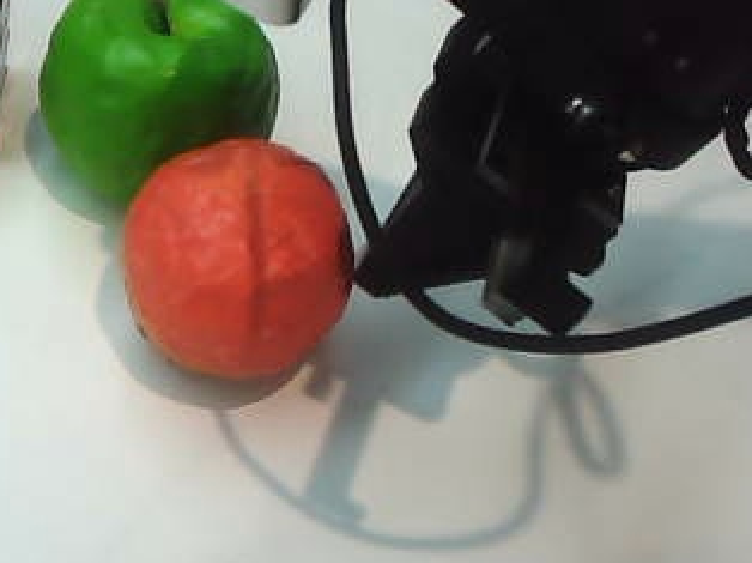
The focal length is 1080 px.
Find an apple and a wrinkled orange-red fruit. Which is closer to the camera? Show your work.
Apple: at (159, 73), depth: about 33.6 cm
Wrinkled orange-red fruit: at (238, 247), depth: about 29.9 cm
Comparison: 29.9 < 33.6
Answer: wrinkled orange-red fruit
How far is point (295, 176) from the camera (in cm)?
31.3
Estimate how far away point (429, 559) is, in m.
0.325
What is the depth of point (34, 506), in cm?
30.3
